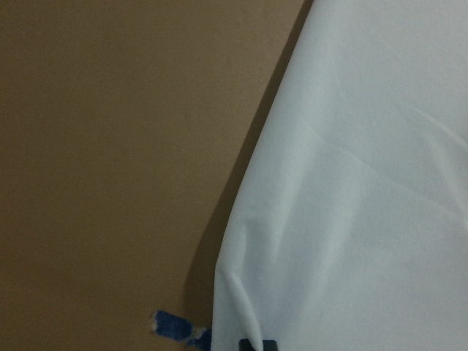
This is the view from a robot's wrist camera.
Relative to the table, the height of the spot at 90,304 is 0.0 cm.
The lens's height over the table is 16.3 cm.
